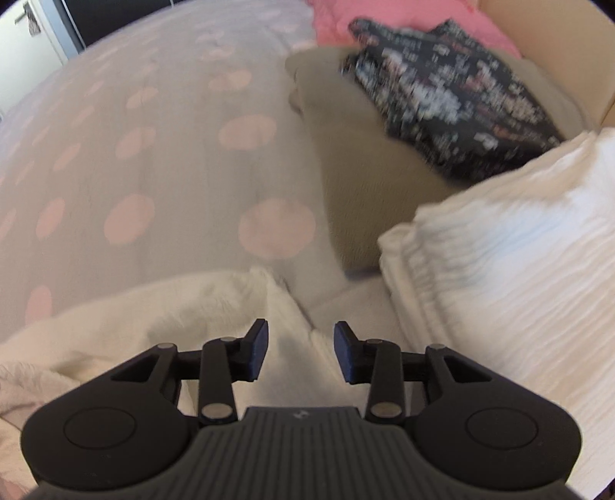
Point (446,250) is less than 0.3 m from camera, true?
yep
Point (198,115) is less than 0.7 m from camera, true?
yep
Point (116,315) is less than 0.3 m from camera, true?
yep
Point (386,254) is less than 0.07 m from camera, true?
nope
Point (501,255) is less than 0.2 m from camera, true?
yep
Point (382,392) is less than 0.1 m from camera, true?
yep
